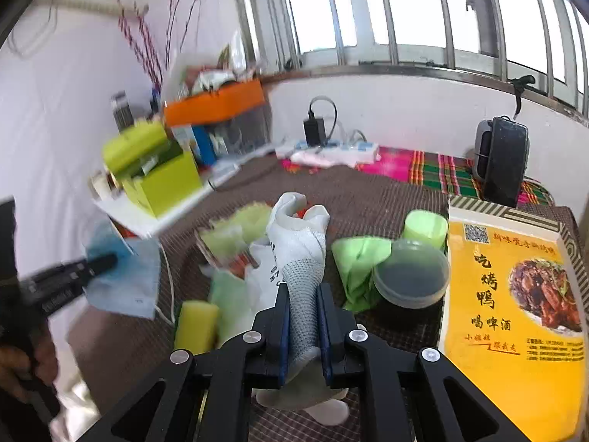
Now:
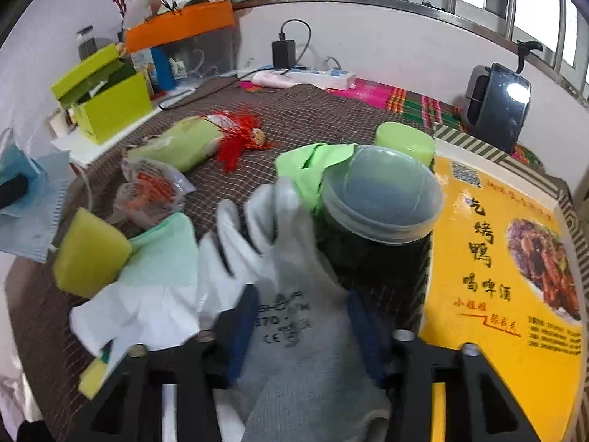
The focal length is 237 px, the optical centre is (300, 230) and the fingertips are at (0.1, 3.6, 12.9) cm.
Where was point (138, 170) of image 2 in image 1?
[219, 255]
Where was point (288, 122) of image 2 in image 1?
[333, 207]
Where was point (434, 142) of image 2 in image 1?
[447, 219]
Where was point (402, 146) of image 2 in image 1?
[424, 234]
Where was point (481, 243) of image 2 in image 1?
[486, 291]
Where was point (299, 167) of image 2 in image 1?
[354, 259]
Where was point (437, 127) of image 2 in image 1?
[451, 199]
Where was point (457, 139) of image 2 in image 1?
[467, 204]
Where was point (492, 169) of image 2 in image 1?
[498, 222]
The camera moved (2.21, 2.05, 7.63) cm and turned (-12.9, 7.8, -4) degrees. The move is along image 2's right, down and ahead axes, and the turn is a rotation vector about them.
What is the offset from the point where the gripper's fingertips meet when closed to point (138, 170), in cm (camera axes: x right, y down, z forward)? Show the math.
Match in image 1: (219, 255)
Lens distortion: too large to triangulate
Depth by eye ≈ 17.0 cm
Right of the camera ≈ -14.6 cm
Down from the camera ≈ -5.4 cm
From the fingertips = (right, down, depth) − fingertips = (-14.6, -5.4, 17.0) − (0.1, 3.6, 12.9) = (-14.7, -9.0, 4.1) cm
Between the fingers? no
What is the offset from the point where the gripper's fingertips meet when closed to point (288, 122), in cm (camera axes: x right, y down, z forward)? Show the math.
Match in image 1: (333, 207)
Lens distortion: too large to triangulate
Depth by eye ≈ 27.5 cm
Right of the camera ≈ -1.6 cm
Down from the camera ≈ -13.6 cm
From the fingertips = (right, down, depth) − fingertips = (-1.6, -13.6, 27.5) − (0.1, 3.6, 12.9) = (-1.7, -17.2, 14.6) cm
Between the fingers? no
